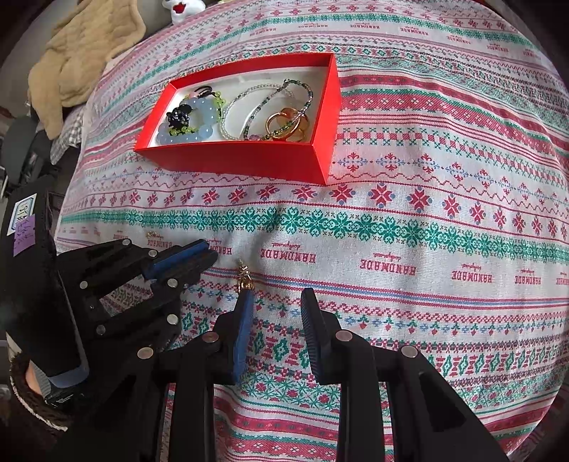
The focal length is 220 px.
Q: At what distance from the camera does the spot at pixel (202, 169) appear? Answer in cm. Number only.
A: 19.9
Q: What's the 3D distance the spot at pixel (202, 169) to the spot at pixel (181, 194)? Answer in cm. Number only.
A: 3.6
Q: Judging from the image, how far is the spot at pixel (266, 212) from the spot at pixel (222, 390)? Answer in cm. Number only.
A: 15.8
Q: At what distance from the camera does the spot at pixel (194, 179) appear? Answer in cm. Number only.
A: 20.9
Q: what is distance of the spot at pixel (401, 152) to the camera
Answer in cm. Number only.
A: 14.7
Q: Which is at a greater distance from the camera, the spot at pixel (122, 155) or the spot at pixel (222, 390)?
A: spot at pixel (122, 155)
